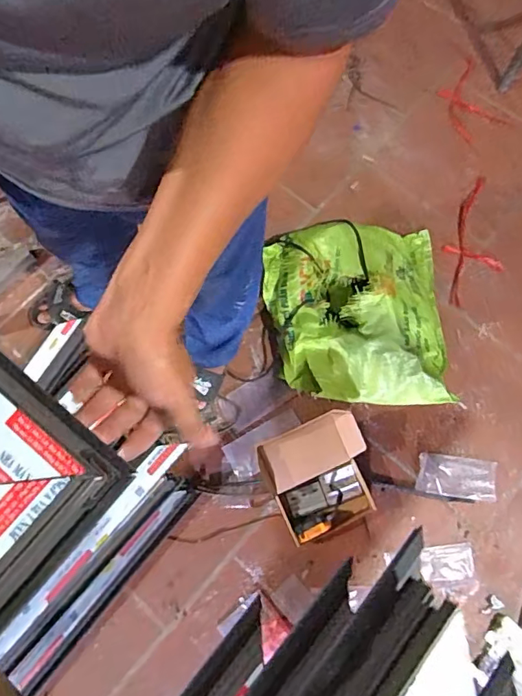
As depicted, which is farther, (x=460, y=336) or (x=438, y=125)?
(x=438, y=125)

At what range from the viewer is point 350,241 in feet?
4.130

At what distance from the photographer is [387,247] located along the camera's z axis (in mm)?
1264

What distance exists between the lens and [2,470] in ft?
1.050

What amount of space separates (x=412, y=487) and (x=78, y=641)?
31.30 inches

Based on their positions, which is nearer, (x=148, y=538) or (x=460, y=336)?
(x=148, y=538)

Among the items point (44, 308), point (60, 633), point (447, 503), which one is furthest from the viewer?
point (44, 308)

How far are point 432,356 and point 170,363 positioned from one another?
916 millimetres

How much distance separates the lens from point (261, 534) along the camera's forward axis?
1141 mm

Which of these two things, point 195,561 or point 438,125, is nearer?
point 195,561

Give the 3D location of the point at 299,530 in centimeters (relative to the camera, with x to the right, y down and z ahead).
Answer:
(8.2, 38.8, 108.0)

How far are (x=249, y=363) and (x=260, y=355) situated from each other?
0.117 ft

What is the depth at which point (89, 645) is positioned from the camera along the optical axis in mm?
1069

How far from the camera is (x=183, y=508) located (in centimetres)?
112.8

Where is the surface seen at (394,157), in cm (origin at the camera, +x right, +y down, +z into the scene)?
(37.6, -53.6, 142.8)

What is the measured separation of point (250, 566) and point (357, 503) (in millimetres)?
276

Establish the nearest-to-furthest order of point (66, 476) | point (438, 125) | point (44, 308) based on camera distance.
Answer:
point (66, 476) → point (44, 308) → point (438, 125)

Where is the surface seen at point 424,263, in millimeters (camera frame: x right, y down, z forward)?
(419, -217, 1303)

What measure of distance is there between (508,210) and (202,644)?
1.322 m

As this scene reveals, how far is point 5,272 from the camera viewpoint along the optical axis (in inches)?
52.86

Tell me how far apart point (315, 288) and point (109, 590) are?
0.811 meters

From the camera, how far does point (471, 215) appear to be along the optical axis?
53.77 inches

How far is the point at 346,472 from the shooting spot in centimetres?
114.6
